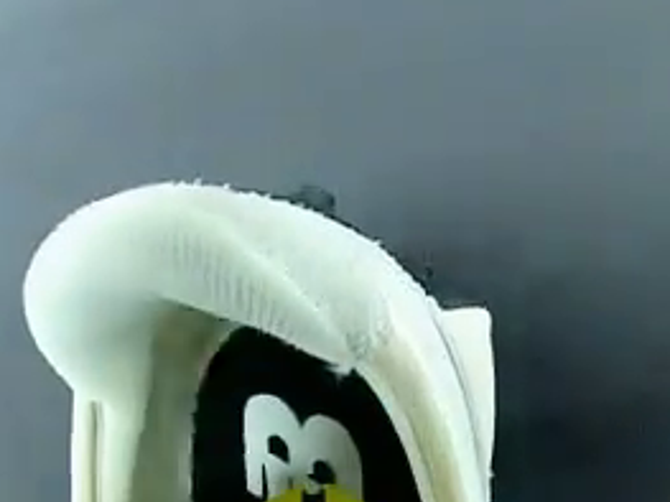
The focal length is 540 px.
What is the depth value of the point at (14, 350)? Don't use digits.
Twenty centimetres
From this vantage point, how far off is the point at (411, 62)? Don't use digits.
Nineteen centimetres
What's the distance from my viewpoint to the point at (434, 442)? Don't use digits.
Nine centimetres
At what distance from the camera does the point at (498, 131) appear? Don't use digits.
Seventeen centimetres
